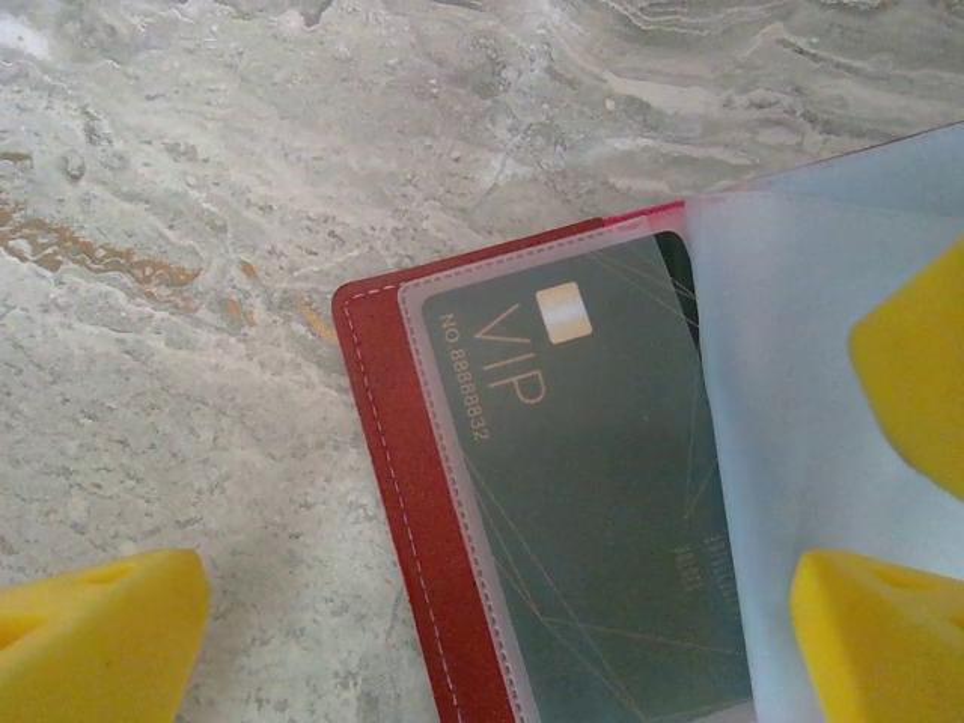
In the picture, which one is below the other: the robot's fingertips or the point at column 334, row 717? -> the point at column 334, row 717
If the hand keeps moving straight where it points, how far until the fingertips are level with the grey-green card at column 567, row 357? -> 0.03 meters
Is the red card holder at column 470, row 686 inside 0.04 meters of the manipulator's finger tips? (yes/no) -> yes
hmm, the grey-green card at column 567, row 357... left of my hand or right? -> right
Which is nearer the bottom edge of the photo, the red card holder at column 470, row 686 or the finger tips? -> the red card holder at column 470, row 686
